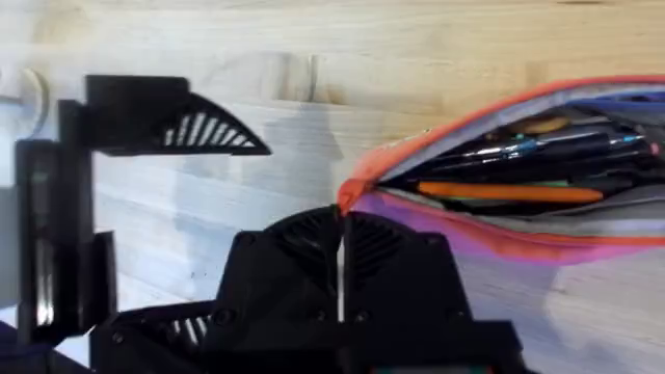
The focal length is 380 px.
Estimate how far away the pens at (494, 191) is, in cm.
23.8
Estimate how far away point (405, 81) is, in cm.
33.0
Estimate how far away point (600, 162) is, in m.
0.242
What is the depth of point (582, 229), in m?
0.232
